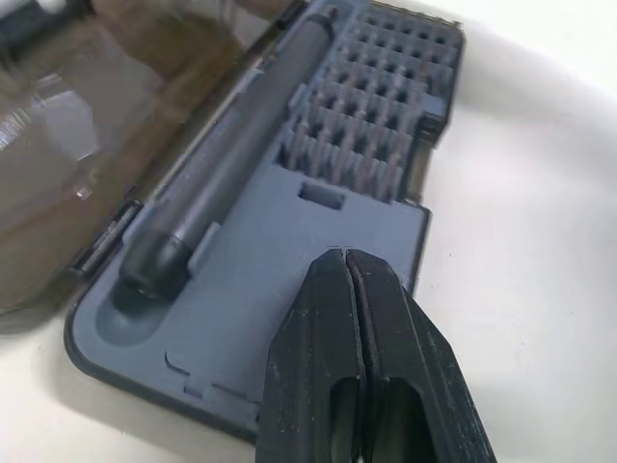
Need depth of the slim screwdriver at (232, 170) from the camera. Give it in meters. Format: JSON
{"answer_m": 0.108}
